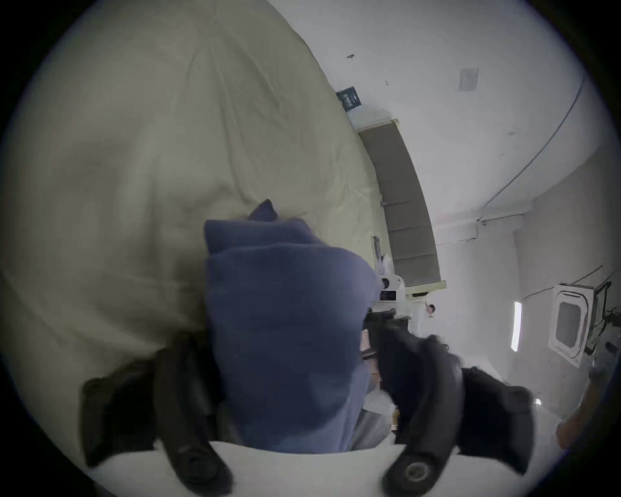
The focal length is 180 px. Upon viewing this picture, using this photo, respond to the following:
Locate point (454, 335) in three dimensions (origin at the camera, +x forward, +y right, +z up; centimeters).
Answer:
(295.0, 317.1, -189.4)

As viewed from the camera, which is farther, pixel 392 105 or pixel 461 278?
pixel 461 278

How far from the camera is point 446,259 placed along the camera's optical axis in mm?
3497

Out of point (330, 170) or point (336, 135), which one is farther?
point (336, 135)

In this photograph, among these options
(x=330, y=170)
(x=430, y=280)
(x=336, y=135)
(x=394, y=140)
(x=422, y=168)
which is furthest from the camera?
(x=422, y=168)

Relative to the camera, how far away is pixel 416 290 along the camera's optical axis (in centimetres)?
90.0

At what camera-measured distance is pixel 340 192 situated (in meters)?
0.346

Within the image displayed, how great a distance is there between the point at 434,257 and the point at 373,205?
1.628 feet

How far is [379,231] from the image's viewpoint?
31.10 inches

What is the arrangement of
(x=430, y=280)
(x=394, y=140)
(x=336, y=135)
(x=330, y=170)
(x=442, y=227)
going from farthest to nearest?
(x=442, y=227), (x=394, y=140), (x=430, y=280), (x=336, y=135), (x=330, y=170)

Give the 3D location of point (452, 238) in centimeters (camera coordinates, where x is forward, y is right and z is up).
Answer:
(378.4, 358.8, 26.6)

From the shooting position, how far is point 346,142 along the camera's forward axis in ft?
1.718

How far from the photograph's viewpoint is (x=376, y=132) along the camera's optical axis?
42.65 inches

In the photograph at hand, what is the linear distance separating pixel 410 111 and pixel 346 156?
1140 mm

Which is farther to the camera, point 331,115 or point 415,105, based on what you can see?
point 415,105

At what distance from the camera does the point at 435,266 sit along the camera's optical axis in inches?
34.48

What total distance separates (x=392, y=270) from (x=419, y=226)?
12.20 inches

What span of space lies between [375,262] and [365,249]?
15.9cm

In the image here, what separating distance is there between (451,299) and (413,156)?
11.057ft

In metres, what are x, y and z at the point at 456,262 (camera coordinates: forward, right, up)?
(3.375, 3.361, -0.312)

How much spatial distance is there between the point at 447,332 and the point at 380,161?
13.235ft

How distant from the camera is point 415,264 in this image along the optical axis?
92.1cm

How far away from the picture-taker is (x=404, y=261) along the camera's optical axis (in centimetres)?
94.5
